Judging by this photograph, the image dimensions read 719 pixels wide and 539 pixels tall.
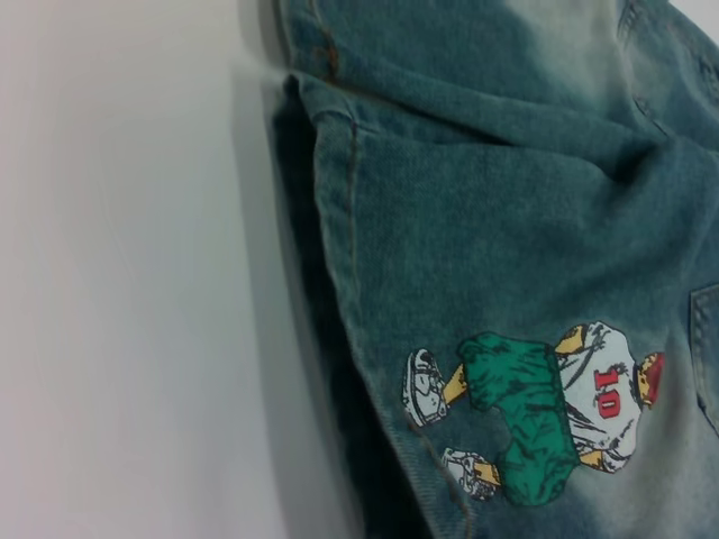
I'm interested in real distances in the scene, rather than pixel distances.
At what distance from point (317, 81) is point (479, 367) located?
0.363 ft

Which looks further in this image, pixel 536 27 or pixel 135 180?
pixel 536 27

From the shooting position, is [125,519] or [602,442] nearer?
[125,519]

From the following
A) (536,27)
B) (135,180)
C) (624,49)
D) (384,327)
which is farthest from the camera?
(624,49)

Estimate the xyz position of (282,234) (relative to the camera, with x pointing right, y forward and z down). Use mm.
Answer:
(-21, 203, -12)

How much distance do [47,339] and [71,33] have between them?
0.081m

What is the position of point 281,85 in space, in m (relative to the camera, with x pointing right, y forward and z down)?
(-0.023, 0.221, -0.060)

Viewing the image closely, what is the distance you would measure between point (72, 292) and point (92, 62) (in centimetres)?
6.3

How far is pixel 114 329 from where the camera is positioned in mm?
162

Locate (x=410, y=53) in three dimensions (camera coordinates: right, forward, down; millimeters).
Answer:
(23, 269, -86)

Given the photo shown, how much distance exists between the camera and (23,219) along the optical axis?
6.15 inches

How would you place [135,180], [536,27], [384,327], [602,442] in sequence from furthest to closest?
1. [536,27]
2. [602,442]
3. [384,327]
4. [135,180]

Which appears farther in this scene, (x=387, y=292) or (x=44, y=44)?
(x=387, y=292)

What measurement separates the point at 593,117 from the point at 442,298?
0.136 metres

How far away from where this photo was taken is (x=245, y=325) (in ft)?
0.607

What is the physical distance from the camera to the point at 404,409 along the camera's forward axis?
20.7cm

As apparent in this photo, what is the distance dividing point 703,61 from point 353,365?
0.412 meters

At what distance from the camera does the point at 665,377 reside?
1.048ft

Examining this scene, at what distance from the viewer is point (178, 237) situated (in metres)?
0.180

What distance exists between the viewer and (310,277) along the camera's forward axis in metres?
0.204

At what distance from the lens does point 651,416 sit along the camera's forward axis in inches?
11.98

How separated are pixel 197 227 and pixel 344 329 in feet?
0.175

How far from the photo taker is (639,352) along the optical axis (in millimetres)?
302
